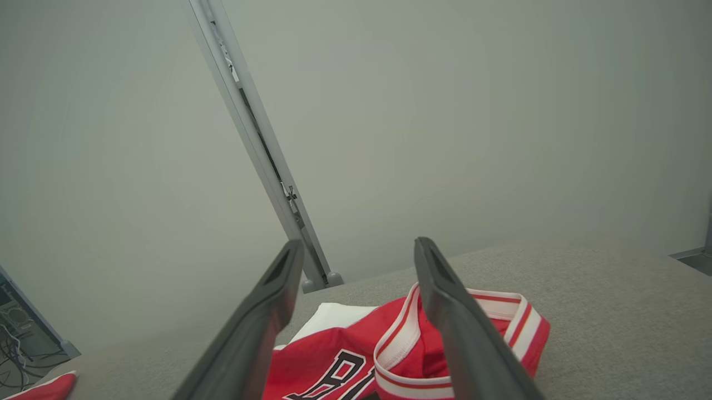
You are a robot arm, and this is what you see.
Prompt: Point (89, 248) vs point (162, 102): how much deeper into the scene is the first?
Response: roughly 15.5cm

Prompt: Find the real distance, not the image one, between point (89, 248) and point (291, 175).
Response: roughly 63.5cm

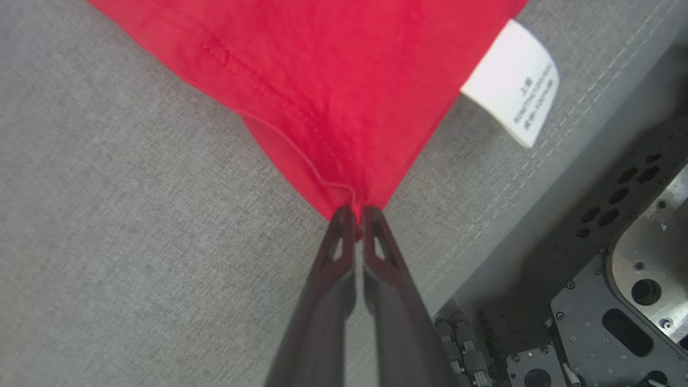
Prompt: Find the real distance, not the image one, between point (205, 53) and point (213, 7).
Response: roughly 1.7cm

